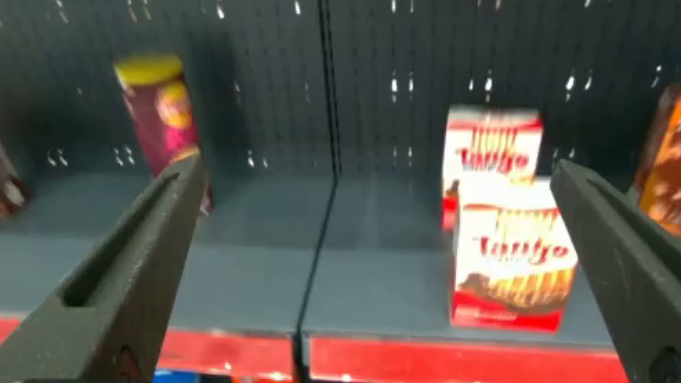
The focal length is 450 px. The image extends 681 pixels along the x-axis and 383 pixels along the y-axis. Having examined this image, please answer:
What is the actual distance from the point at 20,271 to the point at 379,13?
49.0 cm

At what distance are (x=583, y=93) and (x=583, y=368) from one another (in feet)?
0.994

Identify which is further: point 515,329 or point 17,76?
point 17,76

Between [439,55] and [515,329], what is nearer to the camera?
[515,329]

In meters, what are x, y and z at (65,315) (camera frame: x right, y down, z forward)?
(-0.044, 0.020, 0.073)

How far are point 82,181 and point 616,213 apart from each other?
711 mm

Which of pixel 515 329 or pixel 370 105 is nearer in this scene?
pixel 515 329

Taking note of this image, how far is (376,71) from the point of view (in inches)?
21.24

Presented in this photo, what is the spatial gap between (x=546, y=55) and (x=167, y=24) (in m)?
0.446

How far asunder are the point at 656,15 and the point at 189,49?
0.526 meters

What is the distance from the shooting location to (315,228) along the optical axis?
0.521m

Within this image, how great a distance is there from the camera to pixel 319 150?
613 millimetres

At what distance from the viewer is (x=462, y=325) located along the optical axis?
1.291 feet

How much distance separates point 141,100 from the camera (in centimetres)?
51.9

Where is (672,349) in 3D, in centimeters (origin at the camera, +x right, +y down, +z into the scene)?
(5.8, 2.8, 7.8)

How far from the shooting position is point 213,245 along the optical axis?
51.1 cm

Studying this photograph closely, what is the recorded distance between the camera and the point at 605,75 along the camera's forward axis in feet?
1.627

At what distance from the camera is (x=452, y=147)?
0.477 meters

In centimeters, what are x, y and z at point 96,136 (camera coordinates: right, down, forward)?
(-36.2, -8.2, 67.1)

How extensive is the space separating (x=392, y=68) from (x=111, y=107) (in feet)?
1.307

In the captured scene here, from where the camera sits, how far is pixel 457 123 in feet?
1.531
